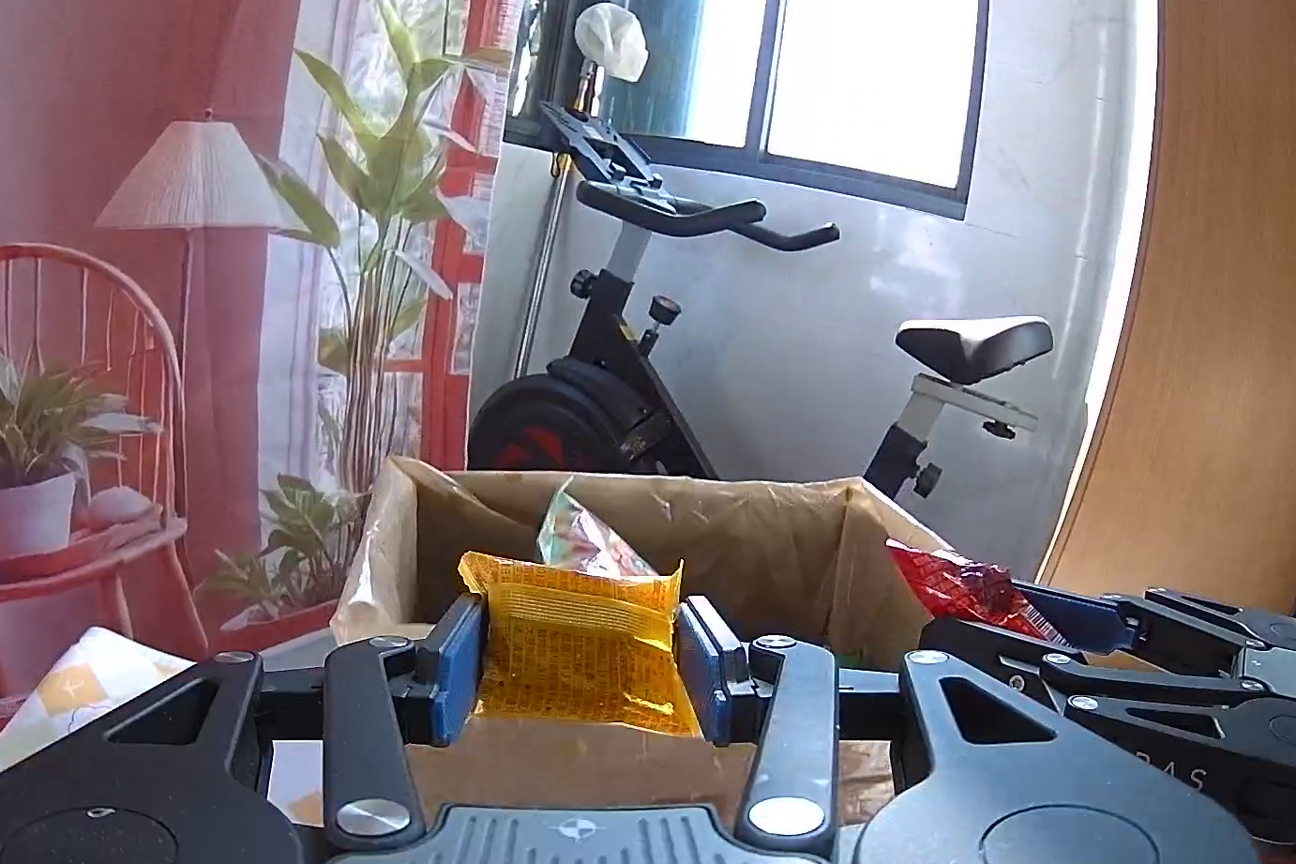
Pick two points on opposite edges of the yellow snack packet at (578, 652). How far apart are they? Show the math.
Real span ≈ 3.0 cm
Edge pixels: (572, 722), (585, 575)
Span in the image = √((585 − 572)² + (722 − 575)²) = 148 px
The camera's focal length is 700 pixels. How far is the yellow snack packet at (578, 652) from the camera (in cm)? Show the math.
Depth = focal length × real span / span in the image = 700 × 3.0 / 148 = 14.2 cm
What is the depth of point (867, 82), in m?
1.248
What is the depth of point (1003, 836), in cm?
5.0
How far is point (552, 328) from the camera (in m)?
1.614
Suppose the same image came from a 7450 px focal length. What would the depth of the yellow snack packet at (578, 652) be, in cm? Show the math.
Depth = focal length × real span / span in the image = 7450 × 3.0 / 148 = 151.0 cm
